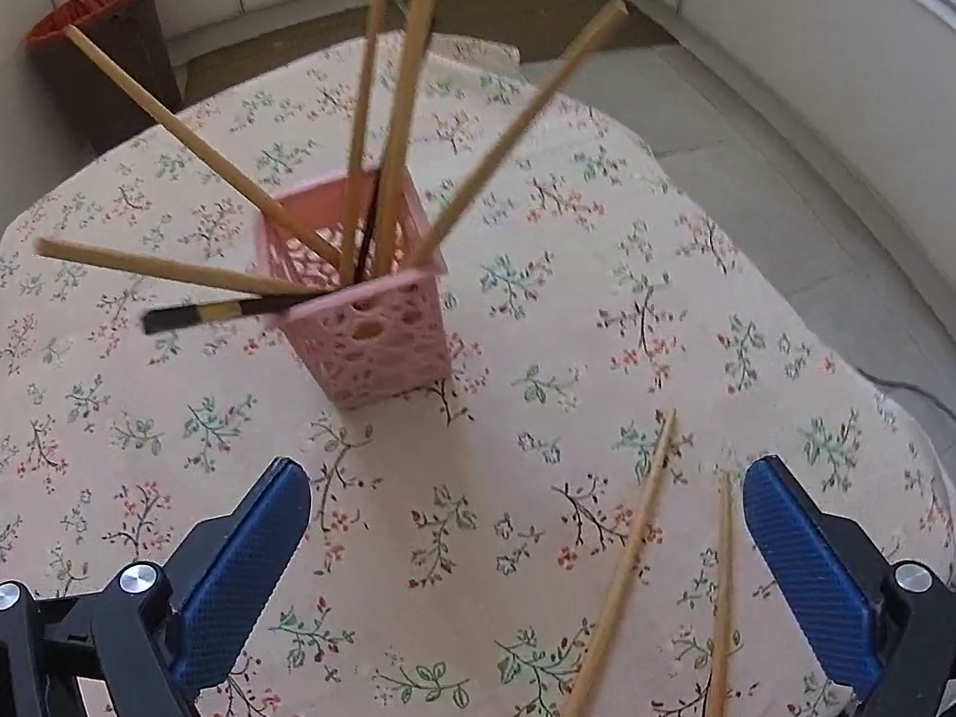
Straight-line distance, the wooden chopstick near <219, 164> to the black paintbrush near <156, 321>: 98 mm.
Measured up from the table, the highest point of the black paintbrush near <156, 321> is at 151 mm.
